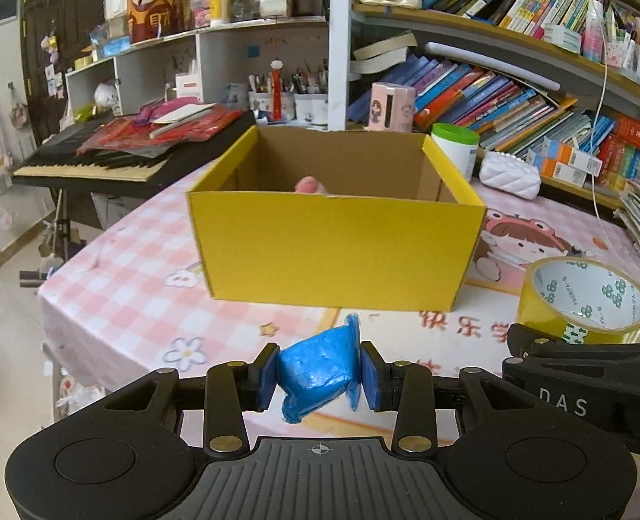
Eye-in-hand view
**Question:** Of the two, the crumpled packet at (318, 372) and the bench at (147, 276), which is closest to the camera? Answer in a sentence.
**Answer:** Comparing the crumpled packet at (318, 372) with the bench at (147, 276), the nearer to the camera is the crumpled packet.

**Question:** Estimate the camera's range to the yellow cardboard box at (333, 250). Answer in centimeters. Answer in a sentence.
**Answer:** The yellow cardboard box at (333, 250) is at a depth of 26.3 centimeters.

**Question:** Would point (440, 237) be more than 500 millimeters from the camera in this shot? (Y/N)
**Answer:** N.

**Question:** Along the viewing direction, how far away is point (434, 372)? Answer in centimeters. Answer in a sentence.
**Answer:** Measured from the camera, point (434, 372) is 24.6 centimeters away.

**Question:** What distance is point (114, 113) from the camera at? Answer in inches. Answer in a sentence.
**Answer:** Along the camera's viewing axis, point (114, 113) is 38.0 inches out.

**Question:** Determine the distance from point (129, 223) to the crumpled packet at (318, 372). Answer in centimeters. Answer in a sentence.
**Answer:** distance from point (129, 223) to the crumpled packet at (318, 372) is roughly 43.1 centimeters

